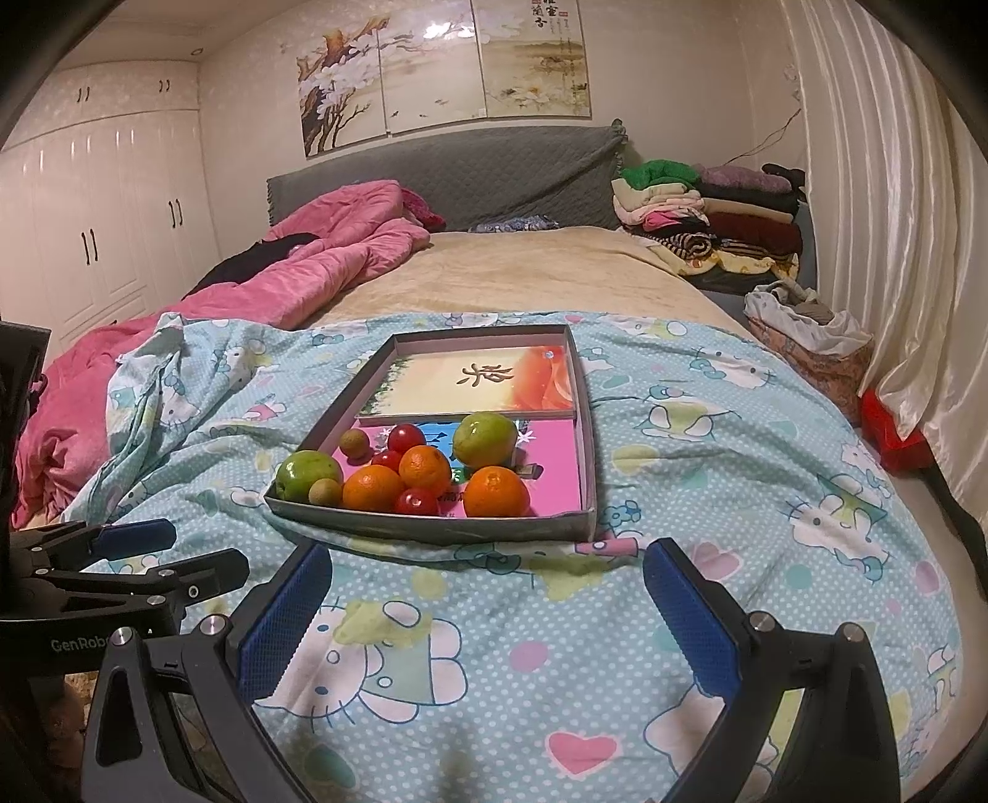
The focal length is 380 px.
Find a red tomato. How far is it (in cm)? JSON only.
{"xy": [417, 500], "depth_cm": 22.4}
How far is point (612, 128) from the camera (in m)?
1.48
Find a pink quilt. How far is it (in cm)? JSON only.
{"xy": [365, 230], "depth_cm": 137.4}
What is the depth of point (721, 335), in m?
0.45
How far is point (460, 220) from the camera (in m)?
1.83
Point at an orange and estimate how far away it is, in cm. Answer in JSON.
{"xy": [495, 491], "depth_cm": 21.4}
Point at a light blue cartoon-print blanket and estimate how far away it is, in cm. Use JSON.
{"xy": [526, 673], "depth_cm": 16.1}
